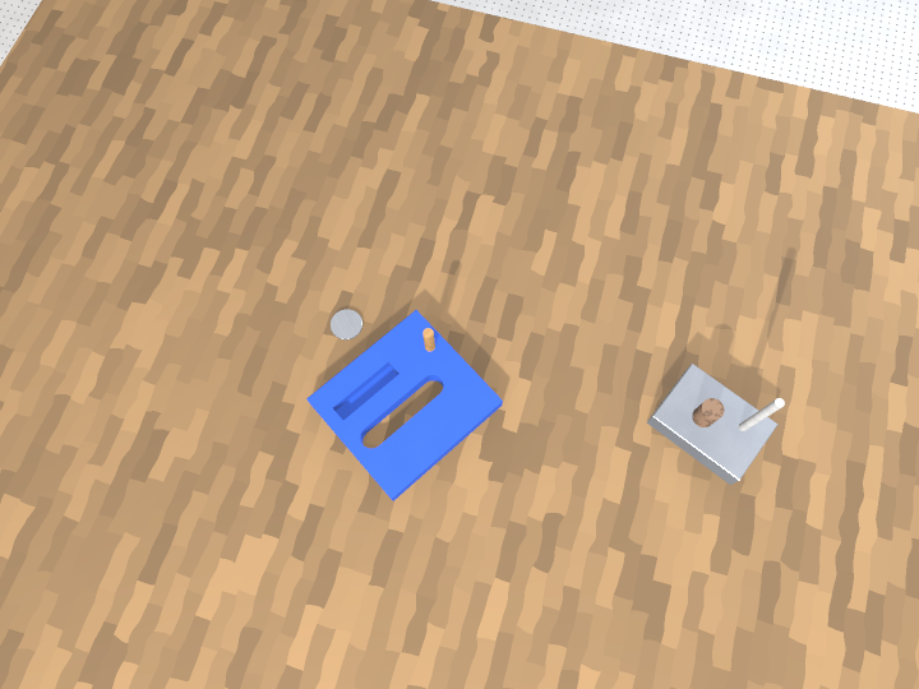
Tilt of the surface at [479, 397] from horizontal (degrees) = 0
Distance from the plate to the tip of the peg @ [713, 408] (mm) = 20
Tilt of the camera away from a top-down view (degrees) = 20
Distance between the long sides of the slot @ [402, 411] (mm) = 14
